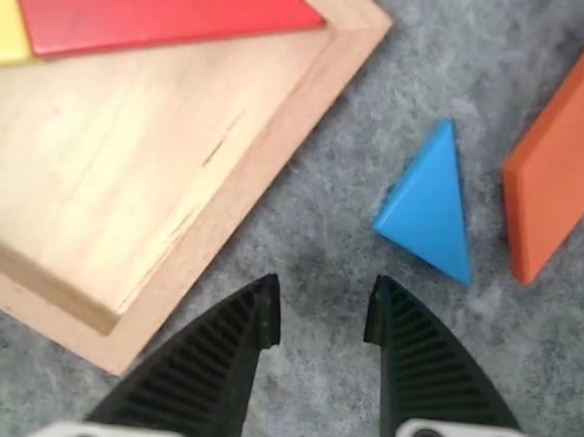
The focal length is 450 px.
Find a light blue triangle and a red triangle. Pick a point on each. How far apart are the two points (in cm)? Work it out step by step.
Light blue triangle: pixel (428, 214), depth ≈ 12.3 cm
Red triangle: pixel (153, 8), depth ≈ 10.5 cm
Difference in the image plane ≈ 8.3 cm
Depth difference = 12.3 - 10.5 = 1.8 cm
Total distance = √(difference in the image plane² + depth difference²) = √(8.3² + 1.8²) = 8.5 cm
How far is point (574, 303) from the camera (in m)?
0.143
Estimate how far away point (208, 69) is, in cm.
11.5
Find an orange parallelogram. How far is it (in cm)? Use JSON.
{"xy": [564, 170], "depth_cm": 12.1}
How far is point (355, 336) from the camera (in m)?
0.140
